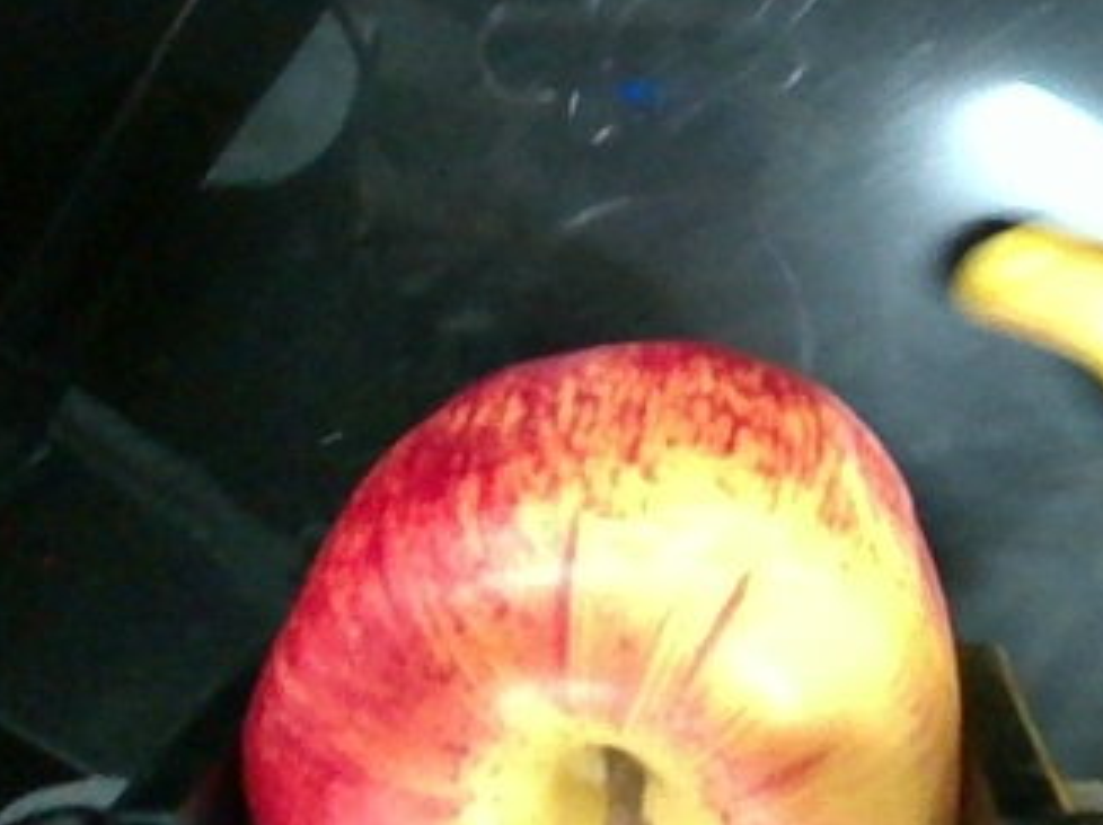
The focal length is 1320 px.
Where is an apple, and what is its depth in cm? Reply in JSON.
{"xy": [600, 738], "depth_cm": 11.0}
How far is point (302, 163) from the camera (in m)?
0.217
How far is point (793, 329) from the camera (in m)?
0.223
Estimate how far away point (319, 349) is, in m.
0.221
